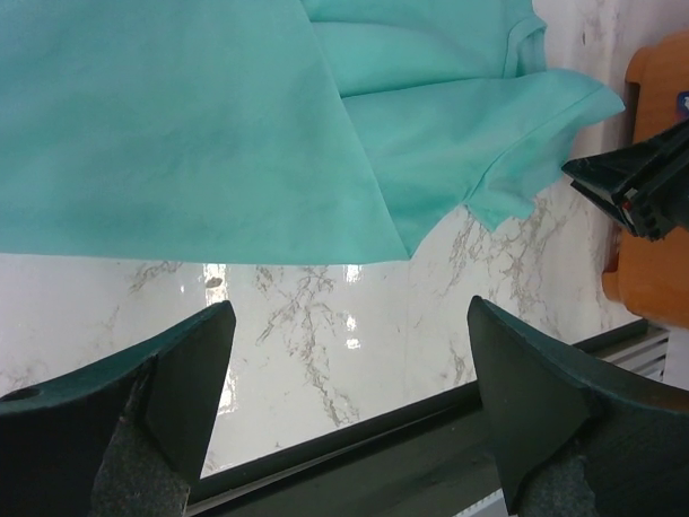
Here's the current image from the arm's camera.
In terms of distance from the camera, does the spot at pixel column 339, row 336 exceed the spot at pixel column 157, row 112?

Yes

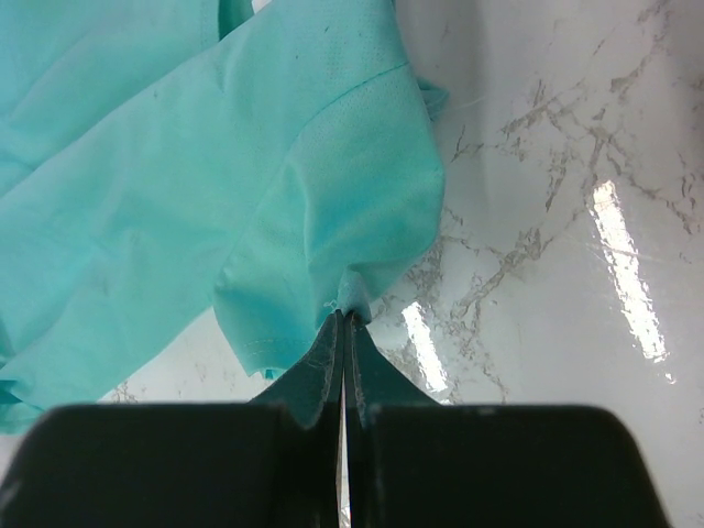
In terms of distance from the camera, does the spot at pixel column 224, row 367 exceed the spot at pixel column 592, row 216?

Yes

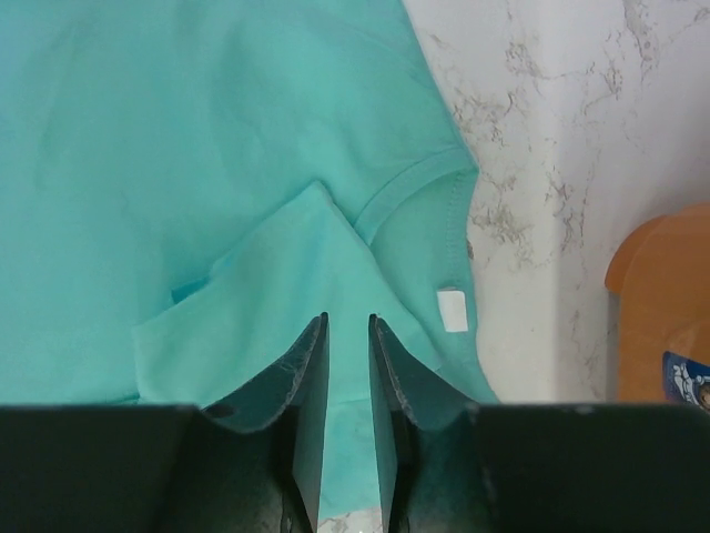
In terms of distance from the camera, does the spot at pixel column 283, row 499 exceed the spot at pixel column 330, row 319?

No

